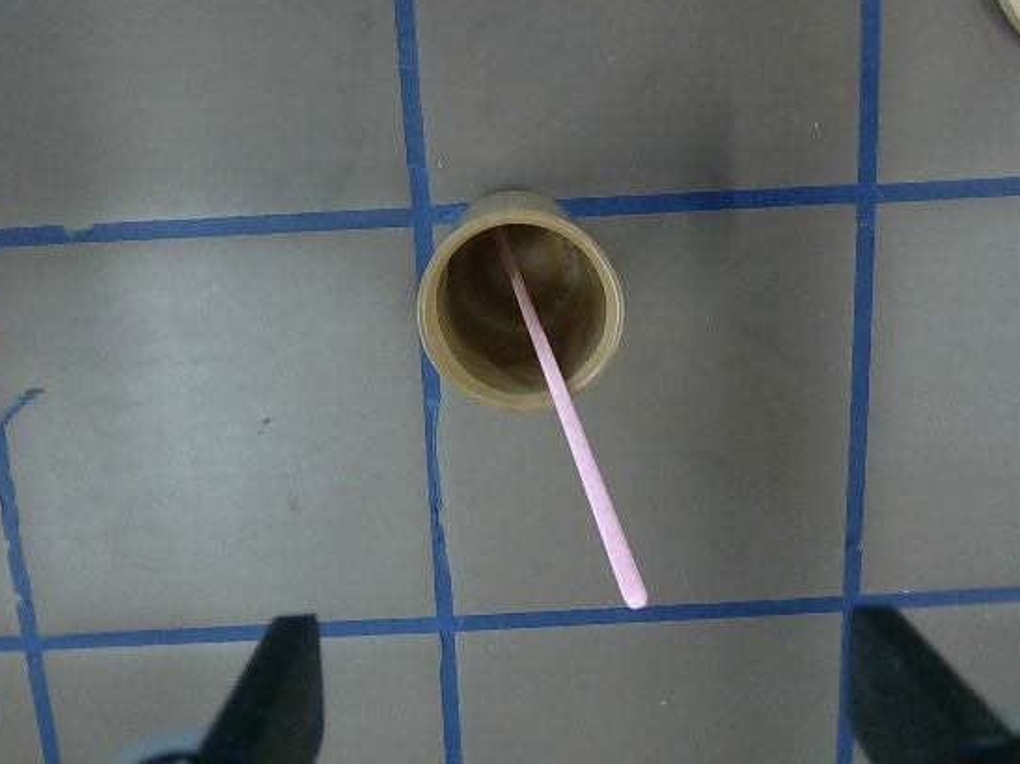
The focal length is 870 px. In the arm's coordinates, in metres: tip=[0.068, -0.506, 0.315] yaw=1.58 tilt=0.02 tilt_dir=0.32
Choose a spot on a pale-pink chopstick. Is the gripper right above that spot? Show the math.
Pale-pink chopstick: pixel (620, 558)
Where the gripper would land: (541, 391)
Offset right in the picture: about 0.021 m
Offset up in the picture: about -0.031 m
Picture right, in the arm's axes = (cos(yaw), sin(yaw)) = (cos(1.58), sin(1.58)) = (-0.009, 1.000)
Picture up, in the arm's axes = (-sin(yaw), cos(yaw)) = (-1.000, -0.009)
Move = offset right * picture right + offset up * picture up = 0.021 * (-0.009, 1.000) + (-0.031) * (-1.000, -0.009) = (0.031, 0.021) m
New position = tip + move = (0.068, -0.506) + (0.031, 0.021) = (0.099, -0.485) m
Distance to move = sqrt(0.031^2 + 0.021^2) = 0.037 m
Lined up (within 0.02 m)? 0.037 >= 0.02, so no
